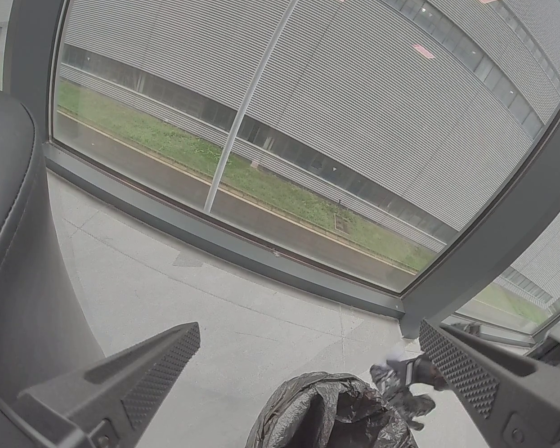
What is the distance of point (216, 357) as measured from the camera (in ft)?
1.552

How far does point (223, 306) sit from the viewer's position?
574mm

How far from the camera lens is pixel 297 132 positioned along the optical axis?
53.2 cm

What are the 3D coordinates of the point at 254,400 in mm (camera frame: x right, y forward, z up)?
(-61, 431, -372)

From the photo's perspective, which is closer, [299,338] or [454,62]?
[454,62]

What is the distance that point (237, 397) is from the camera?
42.2 cm

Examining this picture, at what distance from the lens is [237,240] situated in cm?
69.8

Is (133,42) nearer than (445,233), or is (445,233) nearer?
(133,42)

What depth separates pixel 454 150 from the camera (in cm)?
49.2

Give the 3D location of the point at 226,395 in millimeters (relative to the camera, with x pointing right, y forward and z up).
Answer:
(-117, 418, -351)

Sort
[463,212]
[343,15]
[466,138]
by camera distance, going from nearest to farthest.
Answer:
1. [343,15]
2. [466,138]
3. [463,212]

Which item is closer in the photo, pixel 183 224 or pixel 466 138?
pixel 466 138

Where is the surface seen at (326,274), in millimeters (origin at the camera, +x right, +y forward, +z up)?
(149, 747, -166)

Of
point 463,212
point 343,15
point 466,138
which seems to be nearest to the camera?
point 343,15

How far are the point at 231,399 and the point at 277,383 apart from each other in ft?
0.367

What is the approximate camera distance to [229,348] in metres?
0.499

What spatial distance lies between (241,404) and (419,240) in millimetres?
664

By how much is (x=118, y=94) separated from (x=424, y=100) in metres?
0.790

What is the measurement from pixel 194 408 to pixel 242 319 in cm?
23.7

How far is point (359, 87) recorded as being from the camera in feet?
1.477

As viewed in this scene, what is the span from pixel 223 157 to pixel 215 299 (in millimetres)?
364

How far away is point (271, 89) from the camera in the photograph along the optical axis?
1.578ft

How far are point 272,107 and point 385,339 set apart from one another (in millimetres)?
774
